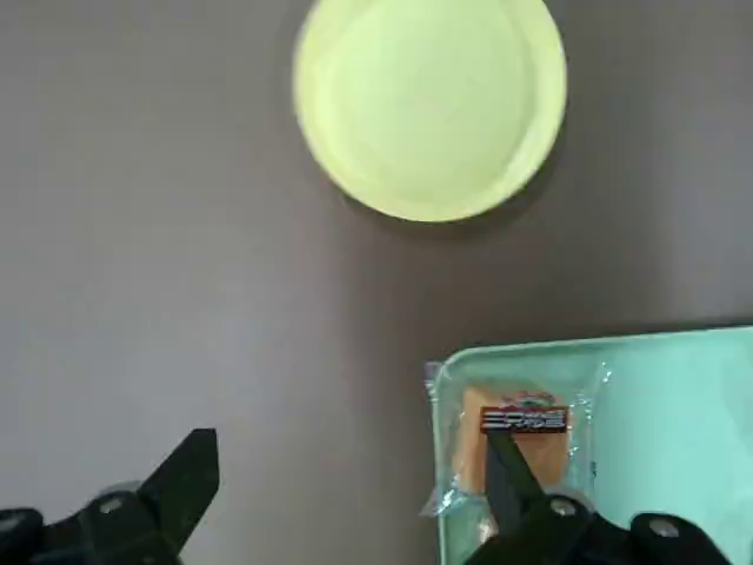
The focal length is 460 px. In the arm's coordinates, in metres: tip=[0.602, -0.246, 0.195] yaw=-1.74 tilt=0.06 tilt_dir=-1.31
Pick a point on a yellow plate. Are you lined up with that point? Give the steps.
Yellow plate: at (430, 106)
Where the gripper would land: (357, 330)
Error right in the picture ≈ 0.053 m
Error up in the picture ≈ 0.164 m
Picture right, in the arm's axes = (cos(yaw), sin(yaw)) = (cos(-1.74), sin(-1.74)) = (-0.168, -0.986)
Picture up, in the arm's axes = (-sin(yaw), cos(yaw)) = (0.986, -0.168)
Move = error right · picture right + error up · picture up = 0.053 · (-0.168, -0.986) + 0.164 · (0.986, -0.168) = (0.153, -0.080) m
Target = tip + move = (0.602, -0.246) + (0.153, -0.080) = (0.755, -0.326) m
Distance to move = √(0.153² + (-0.080)²) = 0.173 m
Lined up (within 0.02 m)? 0.173 ≥ 0.02, so no
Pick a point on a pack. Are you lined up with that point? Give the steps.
Pack: at (545, 453)
Where the gripper would land: (357, 330)
Error right in the picture ≈ 0.129 m
Error up in the picture ≈ -0.078 m
Picture right, in the arm's axes = (cos(yaw), sin(yaw)) = (cos(-1.74), sin(-1.74)) = (-0.168, -0.986)
Picture up, in the arm's axes = (-sin(yaw), cos(yaw)) = (0.986, -0.168)
Move = error right · picture right + error up · picture up = 0.129 · (-0.168, -0.986) + (-0.078) · (0.986, -0.168) = (-0.099, -0.114) m
Target = tip + move = (0.602, -0.246) + (-0.099, -0.114) = (0.503, -0.360) m
Distance to move = √((-0.099)² + (-0.114)²) = 0.151 m
Lined up (within 0.02 m)? 0.151 ≥ 0.02, so no
